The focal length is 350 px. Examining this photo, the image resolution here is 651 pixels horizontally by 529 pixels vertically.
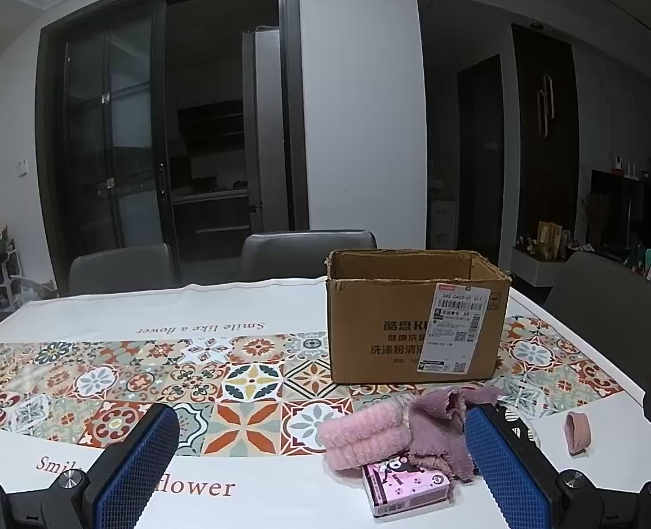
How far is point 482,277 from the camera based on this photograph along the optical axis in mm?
481

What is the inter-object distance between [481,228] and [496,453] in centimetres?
351.6

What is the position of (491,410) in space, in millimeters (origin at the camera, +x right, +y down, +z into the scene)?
(53, 45, 94)

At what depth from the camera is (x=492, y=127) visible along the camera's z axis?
9.094ft

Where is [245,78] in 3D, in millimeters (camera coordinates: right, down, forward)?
(-430, -1037, 1685)

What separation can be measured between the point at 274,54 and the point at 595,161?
277.4 cm

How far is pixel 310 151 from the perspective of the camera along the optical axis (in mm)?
1569

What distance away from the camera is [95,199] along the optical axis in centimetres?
165.1

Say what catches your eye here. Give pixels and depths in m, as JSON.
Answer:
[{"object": "fluffy pink cloth", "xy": [362, 439], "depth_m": 0.284}, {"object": "cardboard box", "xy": [416, 315], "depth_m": 0.406}, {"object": "purple cloth", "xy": [434, 431], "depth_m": 0.308}]

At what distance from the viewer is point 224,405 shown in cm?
40.9

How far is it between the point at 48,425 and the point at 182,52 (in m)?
3.702

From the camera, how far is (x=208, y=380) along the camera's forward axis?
46.3 cm

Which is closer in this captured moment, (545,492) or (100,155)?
(545,492)

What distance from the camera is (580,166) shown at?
7.677 ft

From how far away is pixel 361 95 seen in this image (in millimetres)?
1502

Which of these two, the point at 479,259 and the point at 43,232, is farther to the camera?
the point at 43,232

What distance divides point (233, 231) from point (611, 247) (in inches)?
146.50

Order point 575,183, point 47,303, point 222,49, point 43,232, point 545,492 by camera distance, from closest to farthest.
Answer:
point 545,492, point 47,303, point 43,232, point 575,183, point 222,49
